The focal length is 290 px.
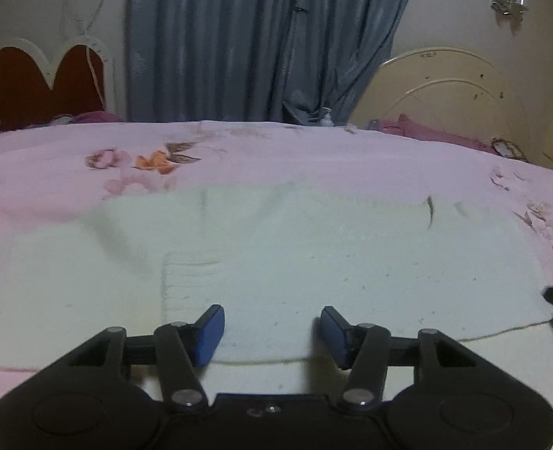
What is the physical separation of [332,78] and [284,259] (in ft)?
4.689

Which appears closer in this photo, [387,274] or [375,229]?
[387,274]

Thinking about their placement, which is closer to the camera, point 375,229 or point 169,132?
point 375,229

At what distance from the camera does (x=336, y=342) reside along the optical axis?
0.119 metres

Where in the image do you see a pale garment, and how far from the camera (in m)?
(300,253), 0.205 m

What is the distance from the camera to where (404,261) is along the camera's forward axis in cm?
21.0

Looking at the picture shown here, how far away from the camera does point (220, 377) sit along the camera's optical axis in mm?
124

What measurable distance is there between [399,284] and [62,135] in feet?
1.520

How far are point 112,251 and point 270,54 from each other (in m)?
1.361

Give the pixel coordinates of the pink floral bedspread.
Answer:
[320,152]

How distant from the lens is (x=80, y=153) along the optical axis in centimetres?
27.9

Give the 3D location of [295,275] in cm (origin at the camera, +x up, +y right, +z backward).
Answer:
(-3.3, 1.2, -18.7)

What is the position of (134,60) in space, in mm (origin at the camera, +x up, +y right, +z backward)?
(819, -687, -1135)

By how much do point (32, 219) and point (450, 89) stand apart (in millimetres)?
1986

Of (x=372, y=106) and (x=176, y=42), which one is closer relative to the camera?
(x=176, y=42)

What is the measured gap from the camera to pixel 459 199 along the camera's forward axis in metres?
0.321

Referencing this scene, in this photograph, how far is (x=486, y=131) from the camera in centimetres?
162.0

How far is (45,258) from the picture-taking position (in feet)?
0.548

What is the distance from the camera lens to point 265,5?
1.068 meters
